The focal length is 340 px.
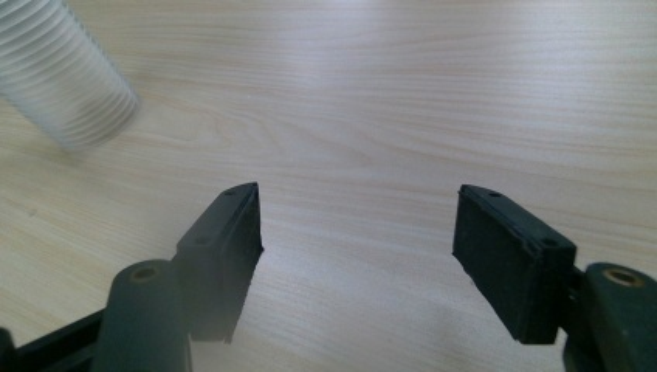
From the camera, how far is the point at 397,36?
0.256 metres

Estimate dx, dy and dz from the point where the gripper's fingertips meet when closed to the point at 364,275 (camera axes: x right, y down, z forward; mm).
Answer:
(8, 34, 39)

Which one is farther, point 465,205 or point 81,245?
point 81,245

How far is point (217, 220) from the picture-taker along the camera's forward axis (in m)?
0.080

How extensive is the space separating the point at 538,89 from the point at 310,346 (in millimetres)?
188

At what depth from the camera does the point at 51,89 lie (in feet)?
0.733

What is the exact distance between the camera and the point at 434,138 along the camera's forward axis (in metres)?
0.190

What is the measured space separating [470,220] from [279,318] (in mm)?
95

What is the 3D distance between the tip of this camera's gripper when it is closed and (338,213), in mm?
62

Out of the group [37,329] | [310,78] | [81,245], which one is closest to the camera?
[37,329]

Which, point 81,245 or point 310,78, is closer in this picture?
point 81,245

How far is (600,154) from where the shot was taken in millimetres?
163

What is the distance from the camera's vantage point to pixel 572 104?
18.4cm

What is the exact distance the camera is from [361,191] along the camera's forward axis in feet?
0.587

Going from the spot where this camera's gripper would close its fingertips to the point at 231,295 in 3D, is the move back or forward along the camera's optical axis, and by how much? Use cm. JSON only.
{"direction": "back", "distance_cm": 3.5}

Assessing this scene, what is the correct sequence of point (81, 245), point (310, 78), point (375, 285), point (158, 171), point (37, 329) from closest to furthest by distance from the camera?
point (375, 285)
point (37, 329)
point (81, 245)
point (158, 171)
point (310, 78)

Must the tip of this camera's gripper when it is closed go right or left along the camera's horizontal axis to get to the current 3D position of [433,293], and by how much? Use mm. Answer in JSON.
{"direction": "right", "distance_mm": 35}

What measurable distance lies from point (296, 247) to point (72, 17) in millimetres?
222

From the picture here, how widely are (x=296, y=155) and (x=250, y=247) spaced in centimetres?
11.4

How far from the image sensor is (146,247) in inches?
7.30

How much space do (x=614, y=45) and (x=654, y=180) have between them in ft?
0.338

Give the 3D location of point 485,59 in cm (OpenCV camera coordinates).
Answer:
(10.4, -8.3, 22.0)

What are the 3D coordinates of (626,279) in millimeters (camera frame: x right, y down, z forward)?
(57, 18, 63)

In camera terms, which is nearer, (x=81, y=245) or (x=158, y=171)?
(x=81, y=245)

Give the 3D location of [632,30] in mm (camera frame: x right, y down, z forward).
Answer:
(190, -97, 209)

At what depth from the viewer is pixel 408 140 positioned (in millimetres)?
193

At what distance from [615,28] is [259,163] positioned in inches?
9.46
